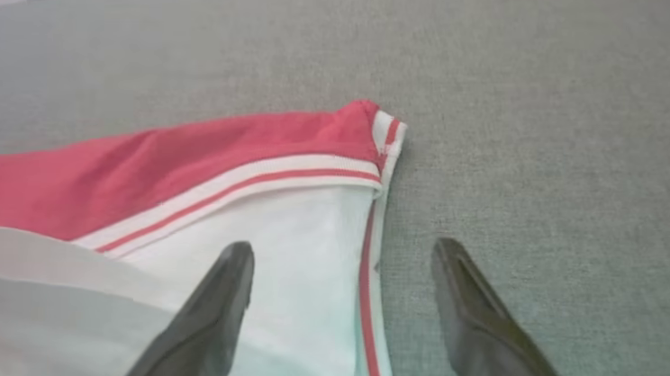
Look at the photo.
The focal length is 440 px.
<question>what depth is pixel <278, 375> at
Report lengths in millimetres. Leave out the unit.</question>
<answer>133</answer>
<question>How far into the scene is pixel <43, 293>, counting from the camera? Report lengths in millimetres. Leave out the unit.</question>
<answer>126</answer>
<question>What's the depth to pixel <383, 8>? Report lengths in millimetres. Leave out the unit.</question>
<answer>289</answer>
<question>farther from camera: pixel <484, 338> or pixel <645, 67>?</question>
<answer>pixel <645, 67></answer>
<question>So how far away from us is pixel <428, 19> in this picture? Report lengths in millimetres. Leave out the unit.</question>
<answer>274</answer>
<question>How far off is pixel <441, 68> from whoever took this picture? Report lengths in millimetres. Leave out the unit.</question>
<answer>238</answer>
<question>Please give distance of pixel <428, 19> from pixel <645, 67>. Report lengths in millimetres. Leave out the unit.</question>
<answer>119</answer>
